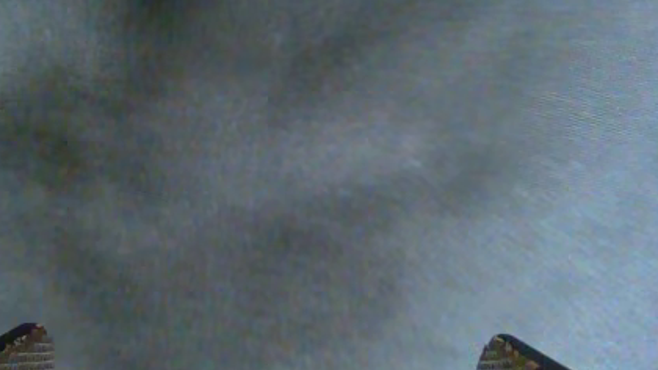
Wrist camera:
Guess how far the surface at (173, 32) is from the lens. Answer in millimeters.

Around 112 mm

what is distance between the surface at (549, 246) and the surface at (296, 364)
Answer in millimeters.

Around 78 mm

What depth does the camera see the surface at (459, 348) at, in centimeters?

Around 15.6 cm

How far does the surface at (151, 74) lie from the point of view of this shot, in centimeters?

Around 11.5 cm

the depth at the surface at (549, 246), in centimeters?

Around 14.6 cm

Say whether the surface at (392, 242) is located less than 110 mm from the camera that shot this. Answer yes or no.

No

